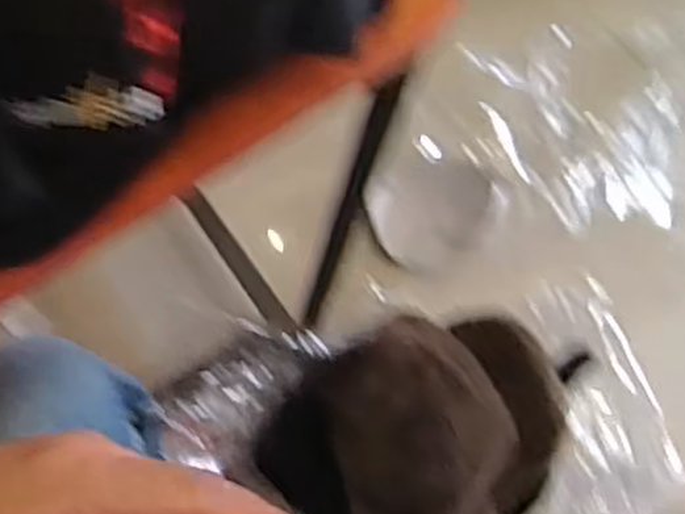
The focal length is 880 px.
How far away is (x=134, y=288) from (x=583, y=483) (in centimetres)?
52.3

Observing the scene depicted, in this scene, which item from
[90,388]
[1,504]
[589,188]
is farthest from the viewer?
[589,188]

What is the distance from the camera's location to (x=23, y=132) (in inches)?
11.55

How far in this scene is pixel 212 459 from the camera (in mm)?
880

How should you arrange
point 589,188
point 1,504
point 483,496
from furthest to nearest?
point 589,188 > point 483,496 > point 1,504

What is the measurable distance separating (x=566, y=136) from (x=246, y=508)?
3.175 feet

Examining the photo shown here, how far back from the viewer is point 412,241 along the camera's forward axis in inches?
43.64

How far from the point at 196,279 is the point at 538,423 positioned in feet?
1.26

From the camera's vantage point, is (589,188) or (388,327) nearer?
(388,327)

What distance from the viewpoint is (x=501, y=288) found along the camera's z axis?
1101mm

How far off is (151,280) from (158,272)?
12mm

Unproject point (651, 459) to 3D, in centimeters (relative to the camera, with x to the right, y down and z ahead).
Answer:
(31.3, 21.2, 101.5)

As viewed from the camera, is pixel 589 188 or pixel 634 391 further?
pixel 589 188

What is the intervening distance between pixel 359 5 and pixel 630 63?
984 mm

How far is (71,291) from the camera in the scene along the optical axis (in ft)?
3.21

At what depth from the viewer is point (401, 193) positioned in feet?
3.75

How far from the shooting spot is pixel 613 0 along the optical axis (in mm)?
1408

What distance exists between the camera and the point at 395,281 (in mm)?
1069

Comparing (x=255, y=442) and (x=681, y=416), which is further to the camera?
(x=681, y=416)

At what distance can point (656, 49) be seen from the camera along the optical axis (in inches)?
52.72

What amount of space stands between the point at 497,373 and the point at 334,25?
0.64 m

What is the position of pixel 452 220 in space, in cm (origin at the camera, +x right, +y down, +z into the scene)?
(12.3, -4.4, 109.8)

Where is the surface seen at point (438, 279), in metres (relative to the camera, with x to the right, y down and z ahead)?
(0.106, 0.026, 1.090)
